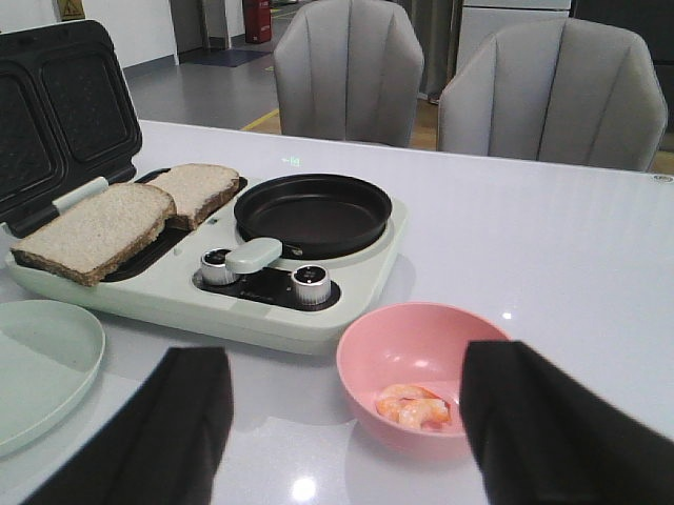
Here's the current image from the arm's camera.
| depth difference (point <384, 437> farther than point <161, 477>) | 10.0 inches |
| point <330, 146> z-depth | 35.8 inches |
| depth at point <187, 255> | 19.1 inches |
